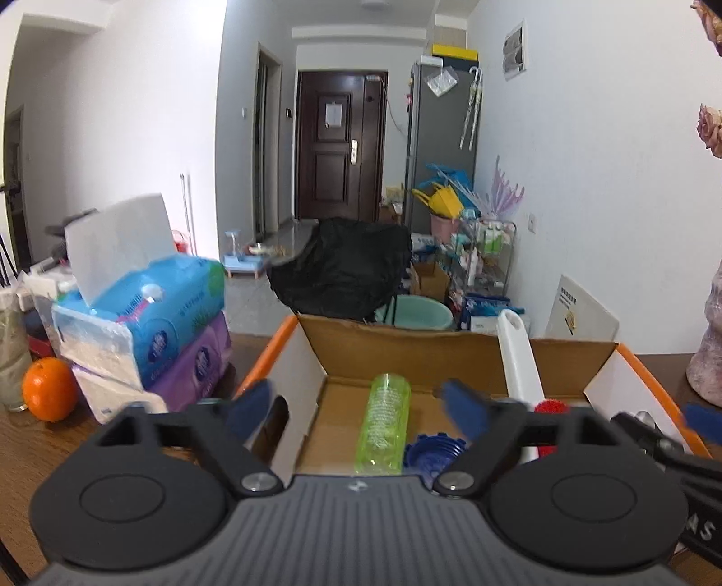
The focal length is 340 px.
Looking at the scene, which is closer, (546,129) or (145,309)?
(145,309)

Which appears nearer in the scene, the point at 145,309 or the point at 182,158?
the point at 145,309

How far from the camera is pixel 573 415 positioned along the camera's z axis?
0.264ft

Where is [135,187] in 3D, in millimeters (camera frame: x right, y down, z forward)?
(-1840, -932, 2211)

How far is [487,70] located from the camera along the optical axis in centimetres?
201.1

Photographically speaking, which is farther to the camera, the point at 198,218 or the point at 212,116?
the point at 198,218

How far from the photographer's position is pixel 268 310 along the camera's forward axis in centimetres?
210.0

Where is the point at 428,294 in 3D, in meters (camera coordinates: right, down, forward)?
(0.417, -0.038, 2.041)

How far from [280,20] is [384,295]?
359.9 cm

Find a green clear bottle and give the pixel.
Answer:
(386, 424)

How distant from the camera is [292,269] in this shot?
1.421 metres

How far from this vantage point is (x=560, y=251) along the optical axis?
1.229 m

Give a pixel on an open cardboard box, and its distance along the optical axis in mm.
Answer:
[406, 347], 291 mm

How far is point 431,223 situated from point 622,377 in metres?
2.478

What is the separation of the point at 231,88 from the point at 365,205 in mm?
2500

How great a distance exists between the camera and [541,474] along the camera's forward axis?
2.21 inches

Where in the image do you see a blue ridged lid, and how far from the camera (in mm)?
[431,453], 221 mm

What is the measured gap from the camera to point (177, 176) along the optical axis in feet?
7.162

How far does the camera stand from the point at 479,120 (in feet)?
7.638

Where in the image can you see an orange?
[48,395]

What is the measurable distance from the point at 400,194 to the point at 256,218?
1.778 metres
